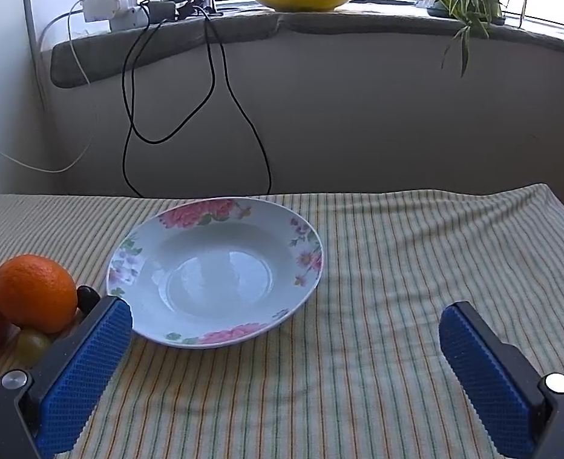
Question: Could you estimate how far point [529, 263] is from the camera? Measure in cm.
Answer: I'd estimate 29.8cm.

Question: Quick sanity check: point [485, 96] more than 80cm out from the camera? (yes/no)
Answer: No.

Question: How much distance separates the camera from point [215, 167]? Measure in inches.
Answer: About 24.4in.

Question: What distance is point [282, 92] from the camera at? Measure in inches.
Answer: About 21.3in from the camera.

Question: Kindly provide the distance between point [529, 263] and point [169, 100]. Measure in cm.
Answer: Just about 54.6cm.

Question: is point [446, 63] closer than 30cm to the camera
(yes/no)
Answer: No.

